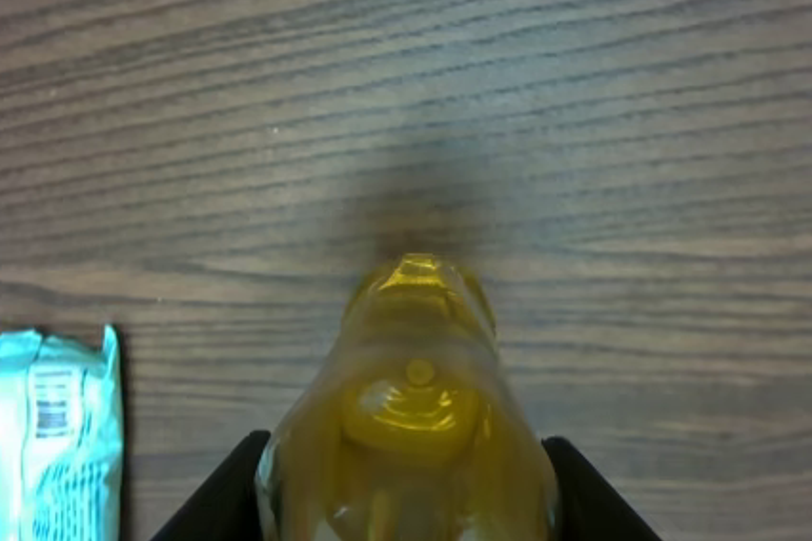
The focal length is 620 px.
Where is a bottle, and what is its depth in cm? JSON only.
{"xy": [405, 480], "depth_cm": 7.1}
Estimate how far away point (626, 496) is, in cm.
23.1
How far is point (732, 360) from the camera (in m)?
0.227
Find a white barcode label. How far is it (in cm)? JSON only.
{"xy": [54, 380], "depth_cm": 21.3}
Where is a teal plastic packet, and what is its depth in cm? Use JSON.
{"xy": [2, 412], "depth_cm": 20.9}
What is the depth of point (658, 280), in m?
0.226
